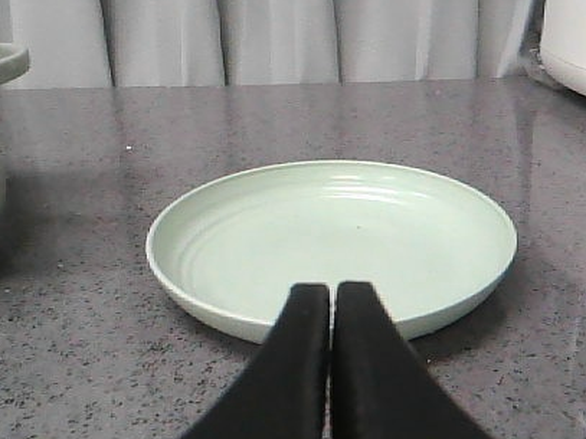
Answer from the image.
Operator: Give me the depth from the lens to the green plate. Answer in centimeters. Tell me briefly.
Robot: The depth is 42.9 cm.
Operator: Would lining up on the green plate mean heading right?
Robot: no
